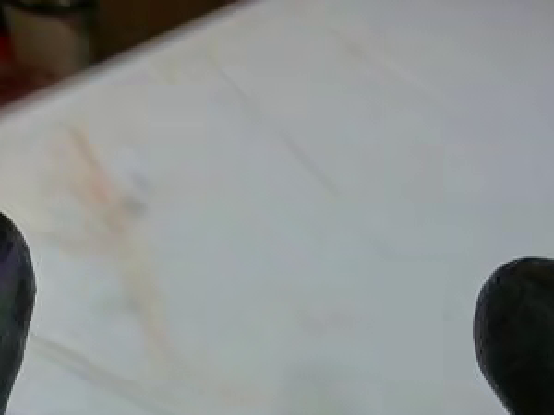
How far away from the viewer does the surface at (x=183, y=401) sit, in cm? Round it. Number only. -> 26
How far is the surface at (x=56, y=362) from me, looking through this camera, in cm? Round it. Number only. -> 26
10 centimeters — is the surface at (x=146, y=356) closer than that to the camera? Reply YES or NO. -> NO
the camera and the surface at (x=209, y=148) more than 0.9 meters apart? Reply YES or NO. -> NO
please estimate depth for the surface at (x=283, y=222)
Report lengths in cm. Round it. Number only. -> 36
